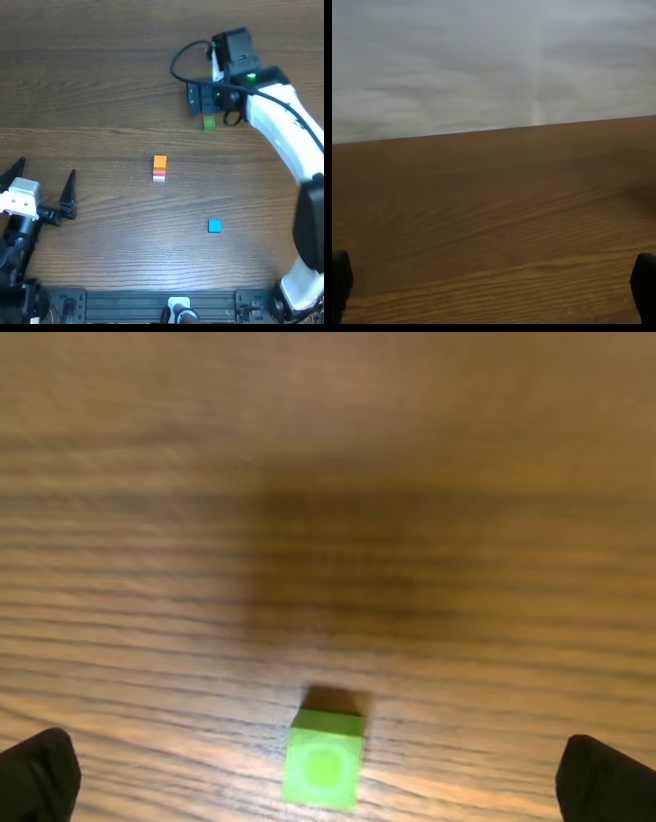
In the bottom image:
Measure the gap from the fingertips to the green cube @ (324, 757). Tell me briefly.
The green cube @ (324, 757) lies roughly 0.077 m from the fingertips.

